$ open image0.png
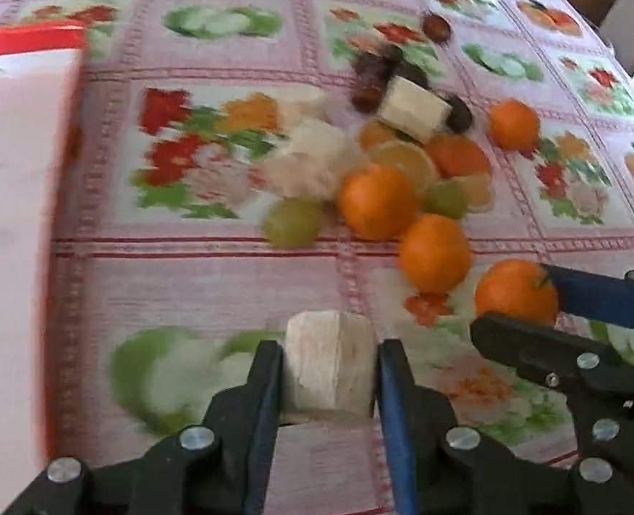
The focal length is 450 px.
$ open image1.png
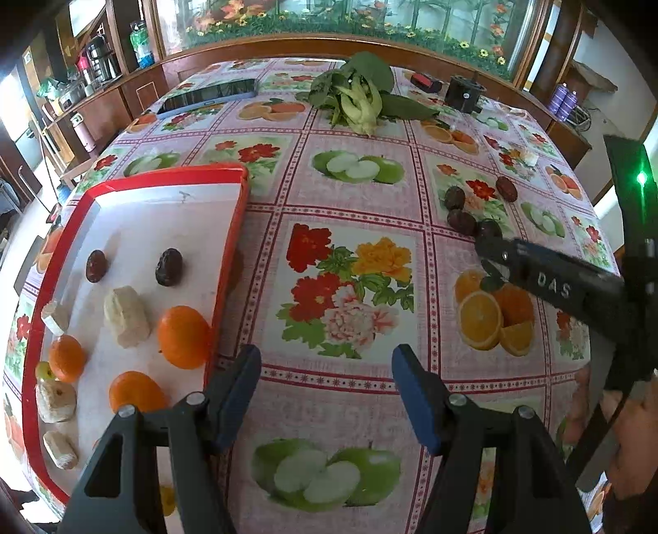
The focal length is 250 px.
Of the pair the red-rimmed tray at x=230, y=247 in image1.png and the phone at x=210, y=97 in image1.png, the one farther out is the phone.
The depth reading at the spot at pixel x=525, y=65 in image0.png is 35cm.
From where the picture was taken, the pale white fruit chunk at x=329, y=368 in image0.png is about 10cm away.
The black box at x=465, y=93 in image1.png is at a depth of 29cm.
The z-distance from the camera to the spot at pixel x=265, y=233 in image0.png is 20cm.
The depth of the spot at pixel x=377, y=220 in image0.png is 19cm.
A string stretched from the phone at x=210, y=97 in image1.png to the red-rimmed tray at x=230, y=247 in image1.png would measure 32cm.
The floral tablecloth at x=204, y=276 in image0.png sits 19cm from the camera.
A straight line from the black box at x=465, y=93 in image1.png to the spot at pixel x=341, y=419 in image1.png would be 48cm long.
